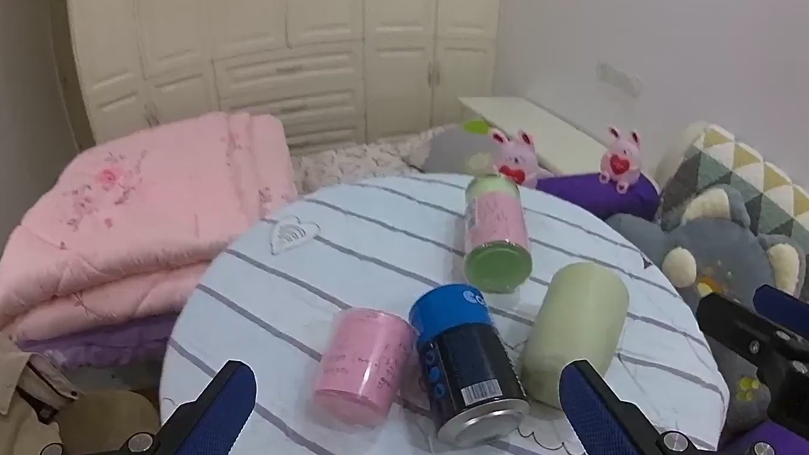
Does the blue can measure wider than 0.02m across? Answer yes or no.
Yes
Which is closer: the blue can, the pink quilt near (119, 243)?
The blue can
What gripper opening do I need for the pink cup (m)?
0.06m
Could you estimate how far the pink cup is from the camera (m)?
0.23m
